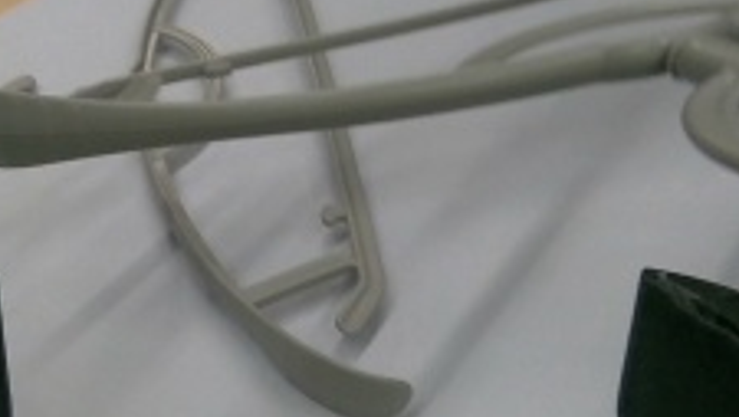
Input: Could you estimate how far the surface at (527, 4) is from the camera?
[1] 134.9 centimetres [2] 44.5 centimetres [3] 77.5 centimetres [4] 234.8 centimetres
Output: [2]
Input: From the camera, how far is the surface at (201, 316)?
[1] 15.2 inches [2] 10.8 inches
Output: [2]
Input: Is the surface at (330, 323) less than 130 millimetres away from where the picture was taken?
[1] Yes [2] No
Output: [2]
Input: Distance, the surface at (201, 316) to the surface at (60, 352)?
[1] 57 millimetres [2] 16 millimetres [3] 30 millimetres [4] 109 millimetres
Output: [1]
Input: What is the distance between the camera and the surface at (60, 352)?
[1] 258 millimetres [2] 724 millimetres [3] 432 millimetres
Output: [1]
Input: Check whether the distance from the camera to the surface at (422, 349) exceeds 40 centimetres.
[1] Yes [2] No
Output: [2]
